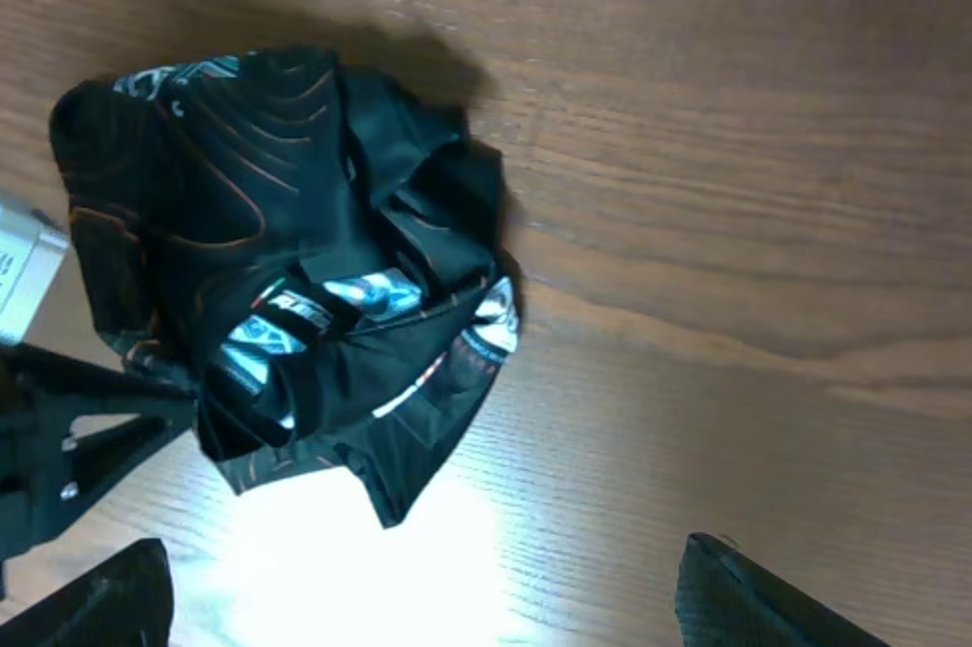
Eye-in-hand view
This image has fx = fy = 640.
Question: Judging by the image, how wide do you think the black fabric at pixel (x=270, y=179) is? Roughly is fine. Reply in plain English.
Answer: roughly 19 centimetres

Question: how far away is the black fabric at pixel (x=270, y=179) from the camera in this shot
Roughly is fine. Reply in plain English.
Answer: Approximately 28 centimetres.

